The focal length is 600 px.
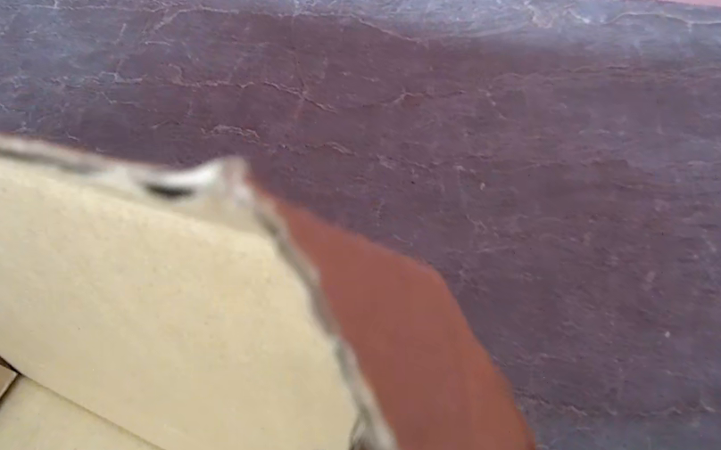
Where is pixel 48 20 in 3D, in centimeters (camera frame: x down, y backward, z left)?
(-17.7, -52.6, 28.6)

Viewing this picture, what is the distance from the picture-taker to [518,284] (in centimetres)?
30.5

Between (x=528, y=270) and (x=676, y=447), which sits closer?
(x=676, y=447)

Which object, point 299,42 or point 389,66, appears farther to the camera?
point 299,42

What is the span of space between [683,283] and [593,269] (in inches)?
1.50

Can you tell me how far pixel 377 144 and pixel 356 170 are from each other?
0.068ft

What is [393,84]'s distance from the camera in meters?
0.39

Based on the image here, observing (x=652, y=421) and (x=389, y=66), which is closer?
(x=652, y=421)

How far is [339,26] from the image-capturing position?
42.5 centimetres

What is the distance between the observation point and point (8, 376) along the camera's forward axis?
31.1cm

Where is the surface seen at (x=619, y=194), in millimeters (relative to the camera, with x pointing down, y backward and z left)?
(-16, -313, -133)

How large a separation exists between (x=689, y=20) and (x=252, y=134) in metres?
0.28

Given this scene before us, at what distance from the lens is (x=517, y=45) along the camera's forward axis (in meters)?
0.38

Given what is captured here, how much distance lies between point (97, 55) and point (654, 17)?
41.6 centimetres

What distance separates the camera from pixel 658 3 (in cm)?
36.2

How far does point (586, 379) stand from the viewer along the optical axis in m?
0.28

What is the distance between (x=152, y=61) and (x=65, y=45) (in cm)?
10.2

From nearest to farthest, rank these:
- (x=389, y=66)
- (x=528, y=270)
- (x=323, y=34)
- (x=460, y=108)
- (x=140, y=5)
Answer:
(x=528, y=270) → (x=460, y=108) → (x=389, y=66) → (x=323, y=34) → (x=140, y=5)

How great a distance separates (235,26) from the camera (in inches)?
17.93

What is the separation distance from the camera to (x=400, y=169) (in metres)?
0.35

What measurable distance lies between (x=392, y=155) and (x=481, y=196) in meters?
0.06

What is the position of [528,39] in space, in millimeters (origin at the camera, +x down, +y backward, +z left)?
(-112, -374, -106)

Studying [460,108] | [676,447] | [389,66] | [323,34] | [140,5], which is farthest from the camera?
[140,5]
